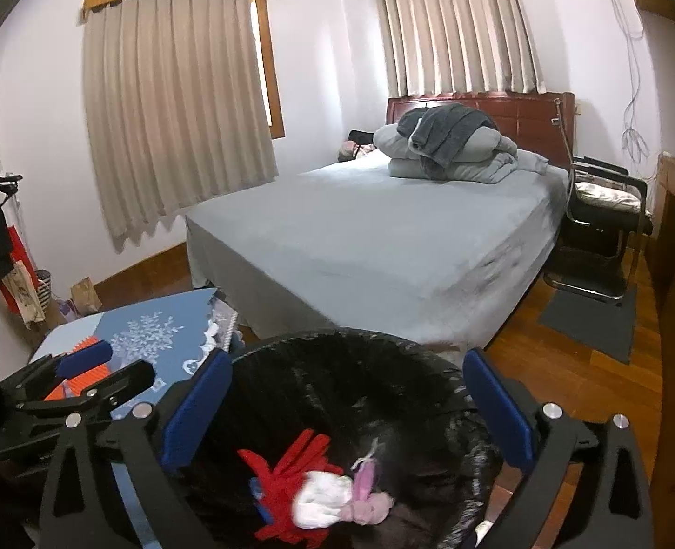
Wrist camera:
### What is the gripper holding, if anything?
It doesn't appear to be holding anything.

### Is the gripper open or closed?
The gripper is open, with its fingers spread wide apart.

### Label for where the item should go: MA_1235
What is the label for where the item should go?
The label is MA_1235.

### What depth does the camera see the black-lined trash bin at (347, 345) at? In inches, please. Digits only.
13.7

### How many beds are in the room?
One bed

